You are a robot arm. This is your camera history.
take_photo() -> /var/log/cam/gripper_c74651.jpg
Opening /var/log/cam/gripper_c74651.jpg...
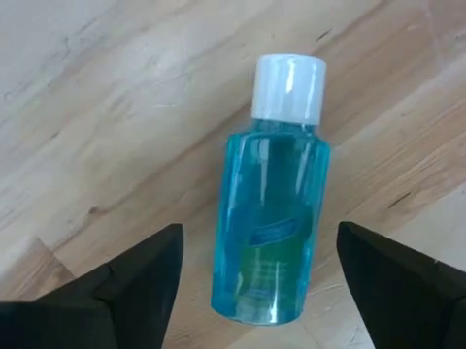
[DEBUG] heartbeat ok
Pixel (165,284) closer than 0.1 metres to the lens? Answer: yes
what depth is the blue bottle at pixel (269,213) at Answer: 0.10 metres
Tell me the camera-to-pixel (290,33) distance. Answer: 0.11 metres
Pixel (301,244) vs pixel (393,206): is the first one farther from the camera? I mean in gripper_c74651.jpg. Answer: no
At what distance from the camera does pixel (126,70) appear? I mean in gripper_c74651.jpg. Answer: 0.11 metres
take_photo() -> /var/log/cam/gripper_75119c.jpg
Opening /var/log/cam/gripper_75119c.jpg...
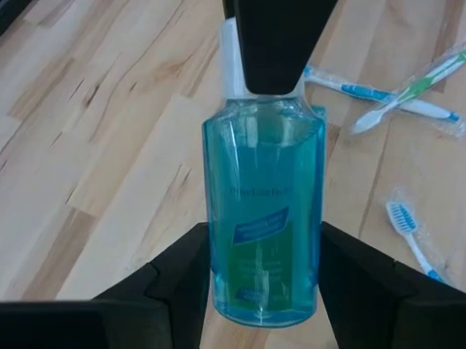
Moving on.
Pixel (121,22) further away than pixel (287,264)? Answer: yes
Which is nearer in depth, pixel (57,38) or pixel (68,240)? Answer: pixel (68,240)
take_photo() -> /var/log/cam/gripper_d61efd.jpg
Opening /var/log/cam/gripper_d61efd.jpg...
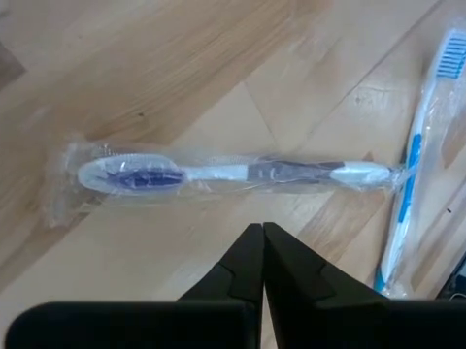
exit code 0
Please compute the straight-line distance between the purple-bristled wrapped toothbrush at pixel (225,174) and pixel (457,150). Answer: 0.24 metres
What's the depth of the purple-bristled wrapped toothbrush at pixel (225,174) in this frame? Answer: 0.13 metres
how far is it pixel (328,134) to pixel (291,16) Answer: 0.06 metres
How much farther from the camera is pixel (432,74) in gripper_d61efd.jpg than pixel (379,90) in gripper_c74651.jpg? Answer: 0.08 metres
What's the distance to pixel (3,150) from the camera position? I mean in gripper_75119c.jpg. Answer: 0.32 metres
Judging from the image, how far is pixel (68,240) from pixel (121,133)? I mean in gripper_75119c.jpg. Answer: 0.11 metres
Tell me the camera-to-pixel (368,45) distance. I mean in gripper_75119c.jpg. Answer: 0.35 metres
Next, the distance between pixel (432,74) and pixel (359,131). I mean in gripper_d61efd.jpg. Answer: 0.07 metres
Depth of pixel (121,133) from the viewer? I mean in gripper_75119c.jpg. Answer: 0.32 metres
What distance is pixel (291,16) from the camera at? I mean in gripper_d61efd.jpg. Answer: 0.13 metres
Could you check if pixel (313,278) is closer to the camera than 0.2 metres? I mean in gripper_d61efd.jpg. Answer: yes
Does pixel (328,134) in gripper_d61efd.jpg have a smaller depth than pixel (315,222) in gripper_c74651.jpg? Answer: no
